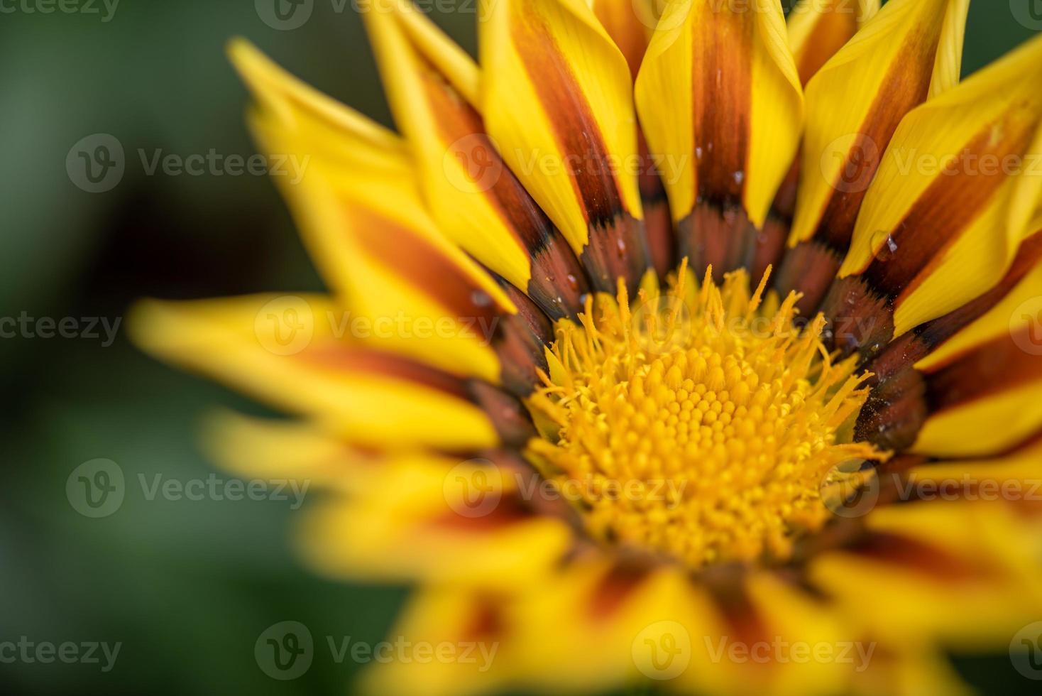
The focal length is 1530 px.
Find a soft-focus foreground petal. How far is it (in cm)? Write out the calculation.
Position in the image: (325, 370)
Edges: (135, 307), (525, 435)
Apparent size = √((525 - 135)² + (435 - 307)²) = 410 px
True size ≈ 2.6 cm
Depth = focal length × true size / apparent size = 1530 × 2.6 / 410 = 9.7 cm
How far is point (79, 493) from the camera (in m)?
0.117
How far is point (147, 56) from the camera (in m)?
0.144
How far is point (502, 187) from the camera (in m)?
0.114
